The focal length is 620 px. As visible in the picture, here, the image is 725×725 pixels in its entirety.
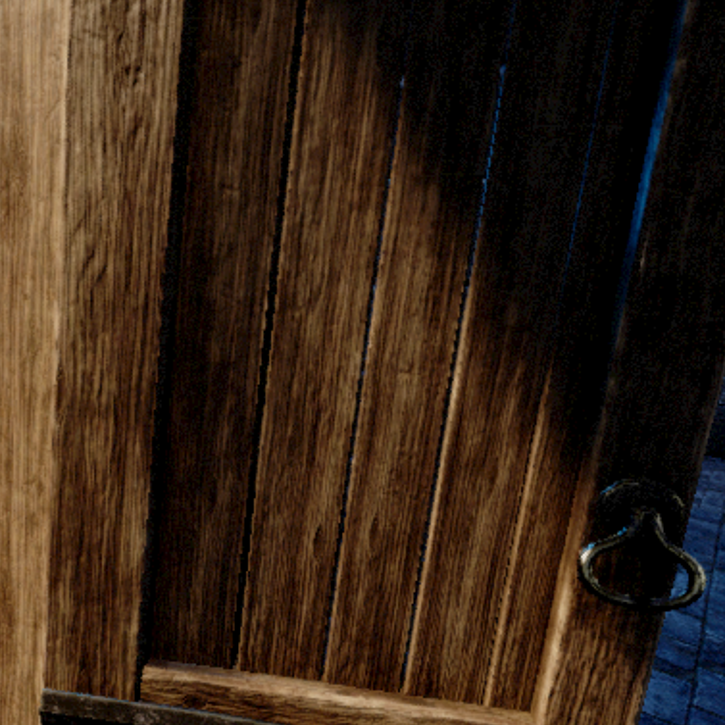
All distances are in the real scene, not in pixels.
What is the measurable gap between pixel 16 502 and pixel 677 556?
1.00 meters

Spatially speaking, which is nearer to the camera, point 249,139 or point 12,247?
point 249,139

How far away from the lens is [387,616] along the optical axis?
2.72ft

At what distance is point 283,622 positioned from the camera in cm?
84

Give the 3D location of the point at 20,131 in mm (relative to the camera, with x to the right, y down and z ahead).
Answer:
(-513, -337, 969)

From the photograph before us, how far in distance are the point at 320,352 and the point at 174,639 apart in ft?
1.52

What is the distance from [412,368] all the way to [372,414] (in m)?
0.08

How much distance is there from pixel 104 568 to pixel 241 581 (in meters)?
0.18

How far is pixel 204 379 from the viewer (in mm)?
818

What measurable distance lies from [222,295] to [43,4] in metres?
0.51

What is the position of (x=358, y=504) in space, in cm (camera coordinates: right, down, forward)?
(-1, 20, 82)

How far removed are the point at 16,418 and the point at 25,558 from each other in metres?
0.23

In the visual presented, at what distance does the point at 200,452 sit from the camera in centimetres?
82

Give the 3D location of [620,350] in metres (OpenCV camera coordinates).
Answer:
(0.31, -0.01, 0.76)

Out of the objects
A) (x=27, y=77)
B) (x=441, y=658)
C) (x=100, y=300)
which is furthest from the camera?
(x=27, y=77)

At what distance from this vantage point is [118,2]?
759 mm

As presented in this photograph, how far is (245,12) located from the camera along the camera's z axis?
79cm

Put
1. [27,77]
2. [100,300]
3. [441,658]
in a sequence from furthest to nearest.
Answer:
[27,77] > [441,658] > [100,300]

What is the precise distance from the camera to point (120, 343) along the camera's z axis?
0.78m

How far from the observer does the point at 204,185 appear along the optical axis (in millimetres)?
804

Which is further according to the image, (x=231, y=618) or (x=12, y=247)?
(x=12, y=247)

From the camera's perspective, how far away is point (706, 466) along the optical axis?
7699 millimetres
